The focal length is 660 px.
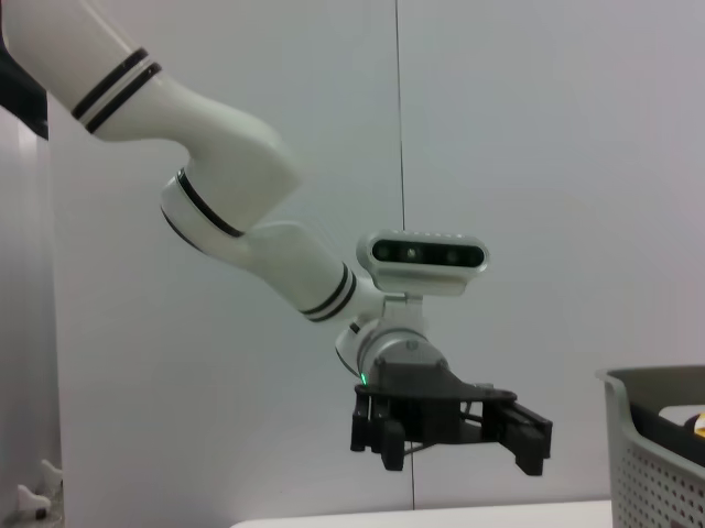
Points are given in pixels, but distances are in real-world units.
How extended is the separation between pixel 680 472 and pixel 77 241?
628mm

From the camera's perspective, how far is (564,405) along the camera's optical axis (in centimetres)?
81.1

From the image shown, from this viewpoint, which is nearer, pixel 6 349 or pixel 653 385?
pixel 653 385

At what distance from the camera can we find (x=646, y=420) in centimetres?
53.2

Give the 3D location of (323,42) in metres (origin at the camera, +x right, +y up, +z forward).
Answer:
(-0.042, 0.257, 0.770)

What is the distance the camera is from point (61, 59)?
398 millimetres

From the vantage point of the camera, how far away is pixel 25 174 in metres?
2.779

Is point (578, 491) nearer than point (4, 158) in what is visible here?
Yes

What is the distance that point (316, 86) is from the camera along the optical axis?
76.9 cm

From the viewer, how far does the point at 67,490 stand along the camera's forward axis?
2.488 feet

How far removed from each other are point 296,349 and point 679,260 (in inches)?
18.83

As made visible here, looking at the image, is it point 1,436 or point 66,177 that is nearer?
point 66,177

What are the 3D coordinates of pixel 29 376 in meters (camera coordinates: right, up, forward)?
(-1.327, -0.447, 2.704)

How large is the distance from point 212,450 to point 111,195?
311 mm

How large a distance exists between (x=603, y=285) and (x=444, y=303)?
0.197 meters

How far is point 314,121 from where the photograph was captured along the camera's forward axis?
0.770m

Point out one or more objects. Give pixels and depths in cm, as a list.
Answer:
- box [650,462]: 50.0 cm

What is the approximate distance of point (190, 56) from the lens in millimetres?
754
